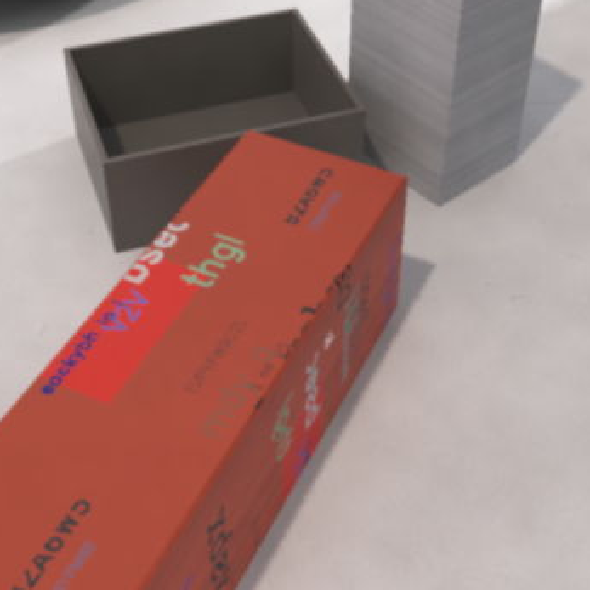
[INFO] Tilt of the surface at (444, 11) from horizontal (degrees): 90°
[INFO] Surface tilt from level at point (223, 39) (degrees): 90°
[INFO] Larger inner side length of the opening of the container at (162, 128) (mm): 64 millimeters
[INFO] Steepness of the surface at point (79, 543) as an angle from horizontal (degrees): 0°
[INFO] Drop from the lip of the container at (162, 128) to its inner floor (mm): 28 millimeters
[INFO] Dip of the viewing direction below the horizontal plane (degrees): 45°
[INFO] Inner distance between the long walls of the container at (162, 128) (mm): 50 millimeters
